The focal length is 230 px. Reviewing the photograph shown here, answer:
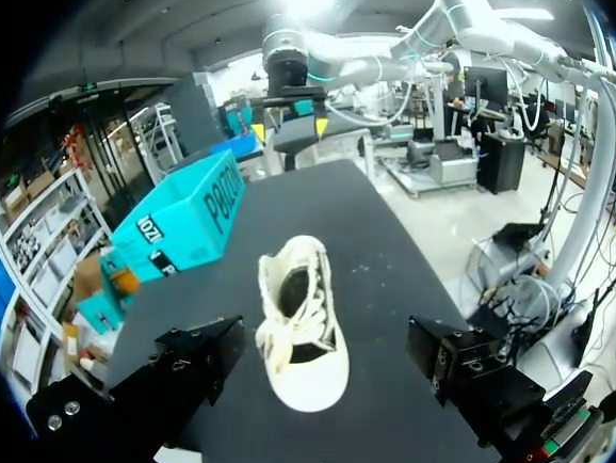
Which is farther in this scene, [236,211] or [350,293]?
[236,211]

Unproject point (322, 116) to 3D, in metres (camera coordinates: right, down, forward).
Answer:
(0.021, -0.193, 0.345)

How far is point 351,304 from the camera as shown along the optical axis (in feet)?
1.015

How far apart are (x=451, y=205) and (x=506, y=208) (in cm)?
56.8

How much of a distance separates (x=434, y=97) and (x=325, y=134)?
1.314 metres

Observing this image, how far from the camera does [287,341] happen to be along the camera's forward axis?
0.686 feet

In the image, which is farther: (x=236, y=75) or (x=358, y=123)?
(x=236, y=75)

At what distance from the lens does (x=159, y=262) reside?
457 mm

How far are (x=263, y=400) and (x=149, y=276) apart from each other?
0.454 metres

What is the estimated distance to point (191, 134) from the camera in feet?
5.104

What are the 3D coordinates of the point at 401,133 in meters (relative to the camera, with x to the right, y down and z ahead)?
(1.298, -1.409, 2.806)

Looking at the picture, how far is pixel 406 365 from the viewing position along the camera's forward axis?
21.5cm

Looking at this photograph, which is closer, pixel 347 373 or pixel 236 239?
pixel 347 373

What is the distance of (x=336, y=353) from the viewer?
215 mm

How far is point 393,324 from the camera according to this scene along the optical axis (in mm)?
265

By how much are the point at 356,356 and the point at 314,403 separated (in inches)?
3.24

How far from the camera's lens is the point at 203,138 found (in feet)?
5.204
